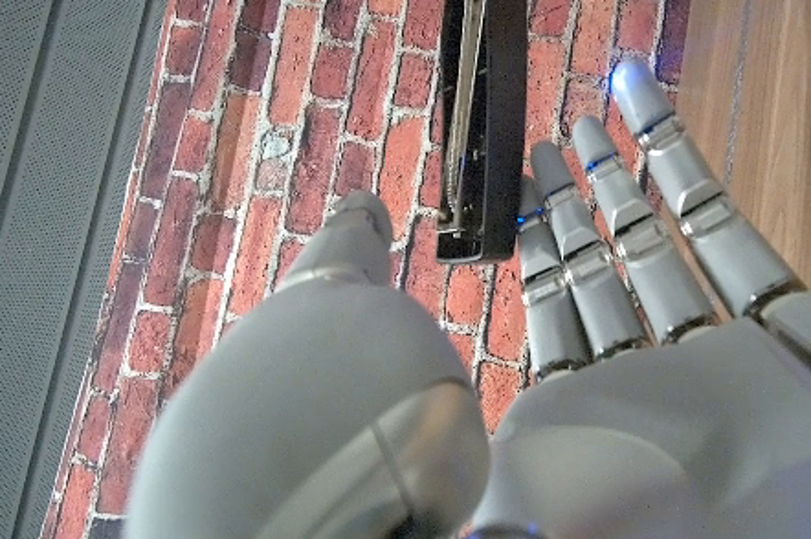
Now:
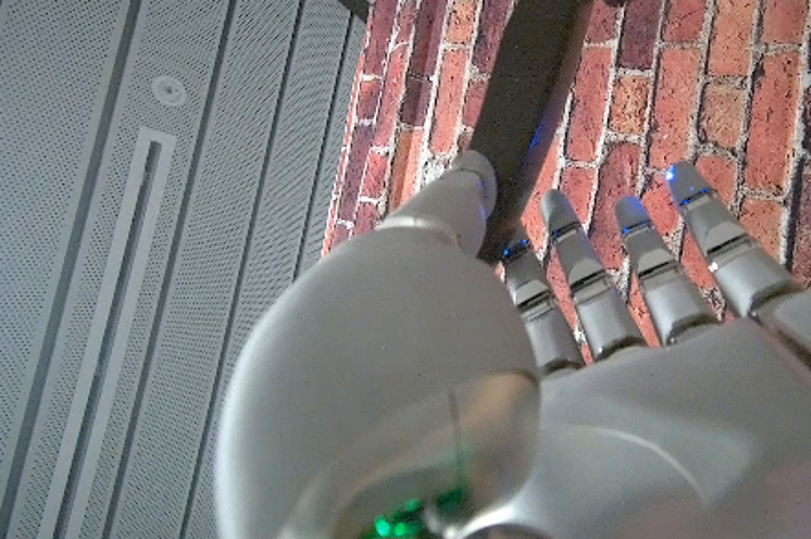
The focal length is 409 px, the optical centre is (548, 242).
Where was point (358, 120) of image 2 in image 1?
[169, 74]
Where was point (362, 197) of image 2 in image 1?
[175, 170]
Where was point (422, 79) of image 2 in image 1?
[259, 35]
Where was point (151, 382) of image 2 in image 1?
out of view
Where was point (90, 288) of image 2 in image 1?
out of view
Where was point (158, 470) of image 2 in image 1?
out of view
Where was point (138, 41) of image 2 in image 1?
out of view
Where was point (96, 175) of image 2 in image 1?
out of view
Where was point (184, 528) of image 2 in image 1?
out of view
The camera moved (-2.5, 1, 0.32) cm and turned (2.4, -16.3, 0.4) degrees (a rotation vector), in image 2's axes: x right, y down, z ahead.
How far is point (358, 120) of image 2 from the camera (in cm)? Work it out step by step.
Same point in image 1: (169, 74)
Lens distortion: small, but non-square pixels can throw off triangulation
Depth: about 83.2 cm
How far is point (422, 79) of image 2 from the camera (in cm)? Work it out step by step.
Same point in image 1: (259, 35)
Lens distortion: small, but non-square pixels can throw off triangulation
Depth: about 78.5 cm
